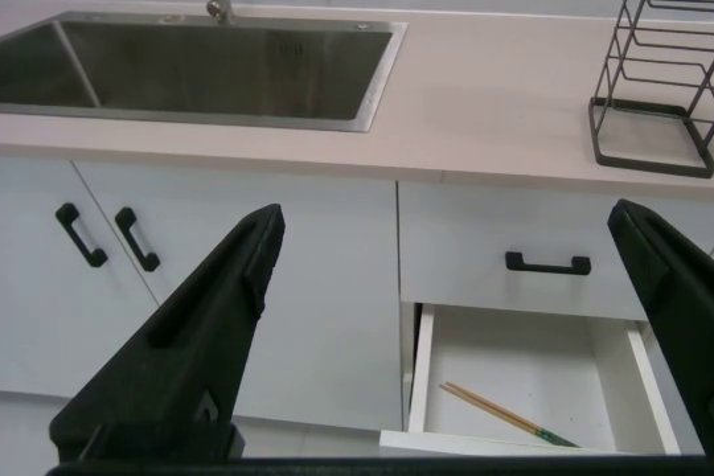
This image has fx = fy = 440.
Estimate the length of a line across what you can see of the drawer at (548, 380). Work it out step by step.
True size ≈ 32.3 cm
Endpoints: (414, 380), (655, 380)
Apparent size = 655 - 414 = 241 px
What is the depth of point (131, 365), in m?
0.075
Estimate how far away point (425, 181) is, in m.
0.453
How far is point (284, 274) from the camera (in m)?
0.594
